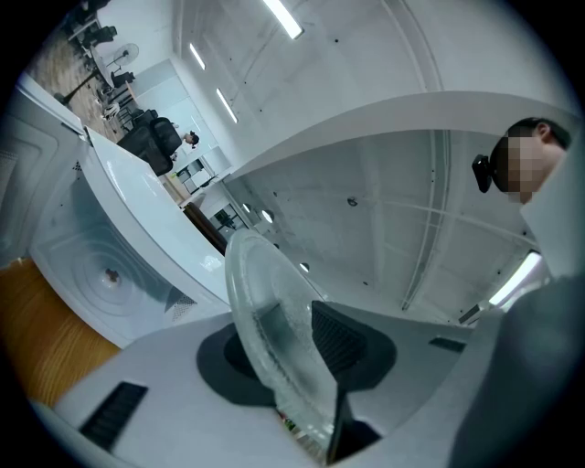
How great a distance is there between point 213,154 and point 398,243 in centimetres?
511.3

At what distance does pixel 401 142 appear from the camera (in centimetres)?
120.6

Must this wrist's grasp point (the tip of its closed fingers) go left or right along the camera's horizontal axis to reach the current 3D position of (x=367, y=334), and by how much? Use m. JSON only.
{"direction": "right", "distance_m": 0.028}

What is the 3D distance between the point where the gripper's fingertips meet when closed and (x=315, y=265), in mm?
4924

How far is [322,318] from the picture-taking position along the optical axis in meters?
0.082

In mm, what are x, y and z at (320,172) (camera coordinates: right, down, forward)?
(515, -1138, 2381)

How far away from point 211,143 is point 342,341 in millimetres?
4810

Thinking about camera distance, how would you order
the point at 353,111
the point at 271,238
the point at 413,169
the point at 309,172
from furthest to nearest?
the point at 271,238 > the point at 309,172 > the point at 413,169 > the point at 353,111

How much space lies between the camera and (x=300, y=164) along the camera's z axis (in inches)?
102.17

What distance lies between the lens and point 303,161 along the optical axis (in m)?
2.463

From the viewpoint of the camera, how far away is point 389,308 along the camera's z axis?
9.811 ft

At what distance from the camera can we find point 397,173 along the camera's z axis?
1486 mm

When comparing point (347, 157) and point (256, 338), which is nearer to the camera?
point (256, 338)

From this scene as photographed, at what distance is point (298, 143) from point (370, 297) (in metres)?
4.050

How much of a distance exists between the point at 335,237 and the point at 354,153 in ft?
6.675

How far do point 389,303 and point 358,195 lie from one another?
10.251ft

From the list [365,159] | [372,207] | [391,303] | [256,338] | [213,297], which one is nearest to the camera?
[256,338]

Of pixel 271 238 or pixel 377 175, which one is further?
pixel 271 238

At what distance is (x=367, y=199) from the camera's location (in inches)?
80.79

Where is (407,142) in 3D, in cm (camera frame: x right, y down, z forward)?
(134.7, -108.2, 115.8)

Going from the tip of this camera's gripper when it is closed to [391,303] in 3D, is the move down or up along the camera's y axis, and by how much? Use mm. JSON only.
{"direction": "down", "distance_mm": 1830}

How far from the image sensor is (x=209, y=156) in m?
3.403

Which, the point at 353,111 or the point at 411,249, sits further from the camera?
the point at 411,249

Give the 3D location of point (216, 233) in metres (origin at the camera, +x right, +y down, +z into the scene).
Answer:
(-0.417, -0.003, 0.700)

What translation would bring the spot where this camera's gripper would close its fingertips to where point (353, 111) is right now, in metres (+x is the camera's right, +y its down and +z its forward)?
(0.396, -0.865, 0.582)

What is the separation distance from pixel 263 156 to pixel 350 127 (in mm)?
1478

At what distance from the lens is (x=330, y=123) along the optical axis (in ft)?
2.896
